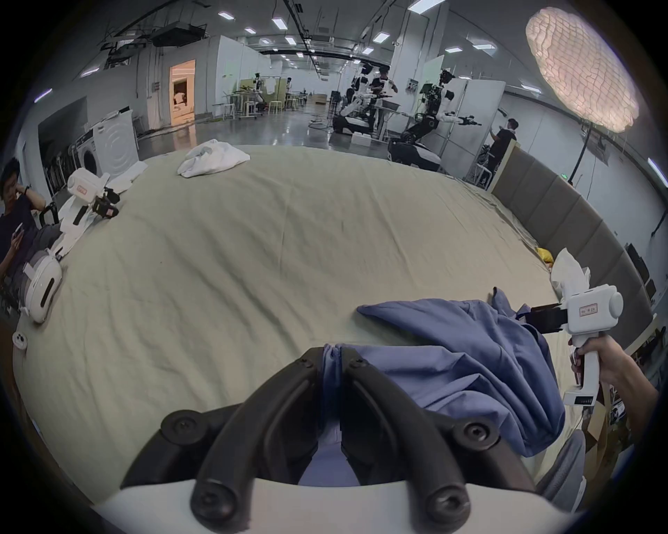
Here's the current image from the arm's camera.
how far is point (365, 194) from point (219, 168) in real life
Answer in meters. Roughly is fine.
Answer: It comes to 0.44 meters.
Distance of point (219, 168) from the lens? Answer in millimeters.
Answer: 474 millimeters from the camera.
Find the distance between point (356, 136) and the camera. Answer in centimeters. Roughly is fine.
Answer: Around 275 centimeters.
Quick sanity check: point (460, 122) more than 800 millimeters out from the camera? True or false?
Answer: true
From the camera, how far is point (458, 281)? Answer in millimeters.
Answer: The depth is 326 millimeters.
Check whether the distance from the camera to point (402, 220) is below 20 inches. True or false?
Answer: true
